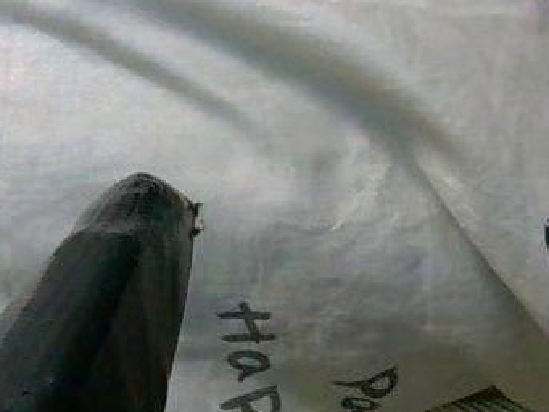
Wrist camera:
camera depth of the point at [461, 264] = 0.205 metres
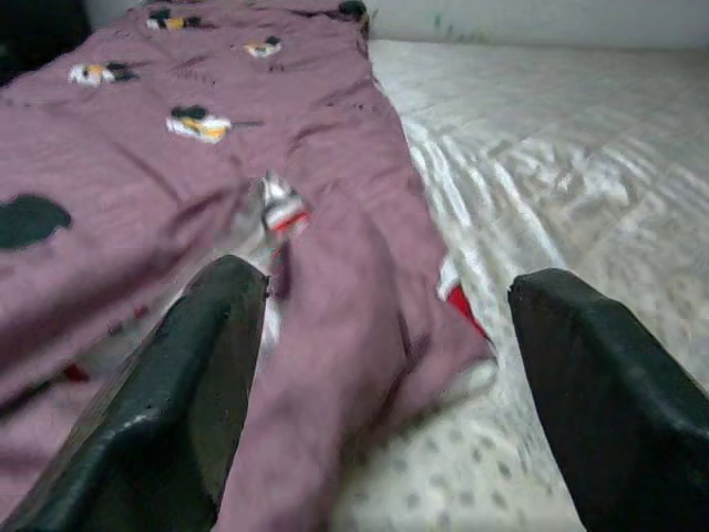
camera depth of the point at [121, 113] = 0.623 metres
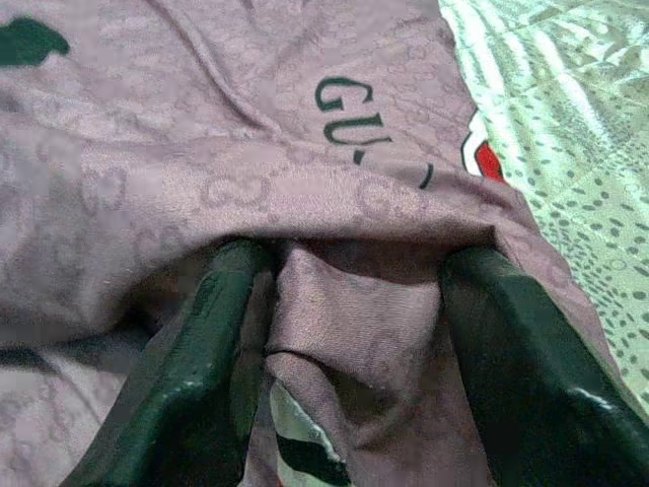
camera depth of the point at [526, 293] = 0.069 metres
